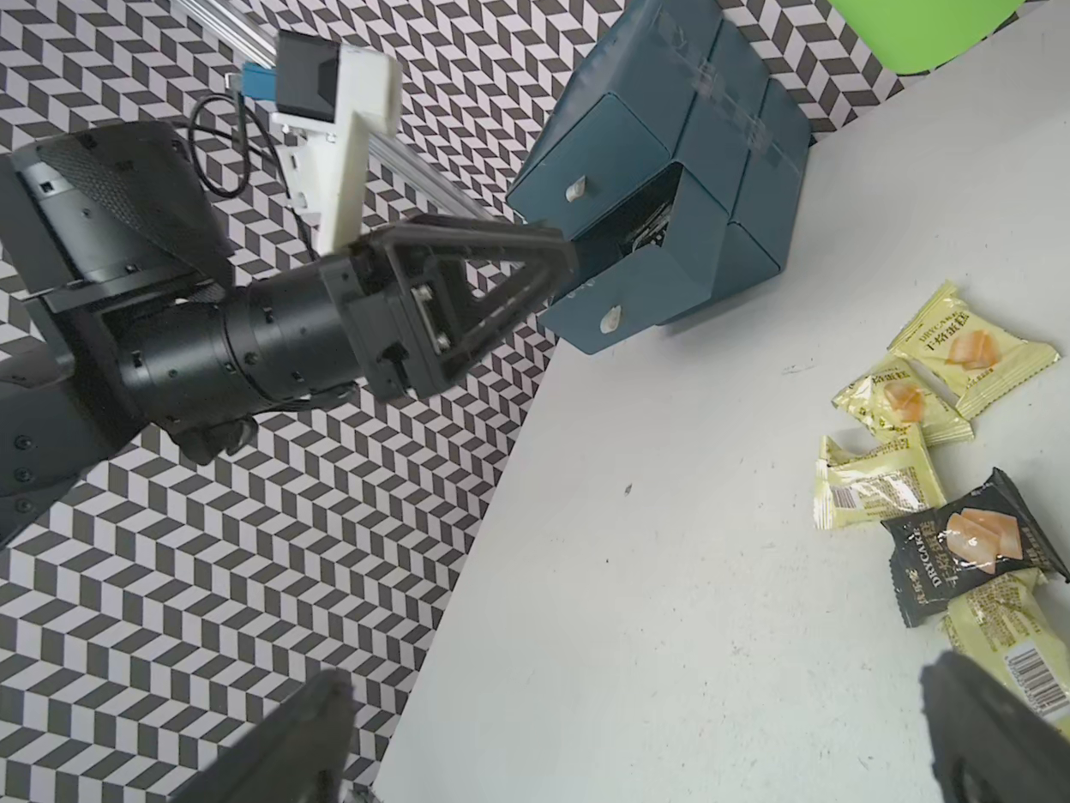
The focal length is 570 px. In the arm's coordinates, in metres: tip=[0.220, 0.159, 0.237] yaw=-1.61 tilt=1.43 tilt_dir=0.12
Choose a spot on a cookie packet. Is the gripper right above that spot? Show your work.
Cookie packet: pixel (975, 357)
Spot straight below the gripper: below the image
Offset right in the image ≈ 0.065 m
Offset up in the image ≈ 0.212 m
Image right, in the arm's axes = (cos(yaw), sin(yaw)) = (cos(-1.61), sin(-1.61)) = (-0.039, -0.999)
Image up, in the arm's axes = (-sin(yaw), cos(yaw)) = (0.999, -0.039)
Move = offset right * image right + offset up * image up = 0.065 * (-0.039, -0.999) + 0.212 * (0.999, -0.039) = (0.209, -0.073) m
New position = tip + move = (0.220, 0.159) + (0.209, -0.073) = (0.429, 0.086) m
Distance to move = sqrt(0.209^2 + (-0.073)^2) = 0.221 m
Lined up (within 0.02 m)? 0.221 >= 0.02, so no
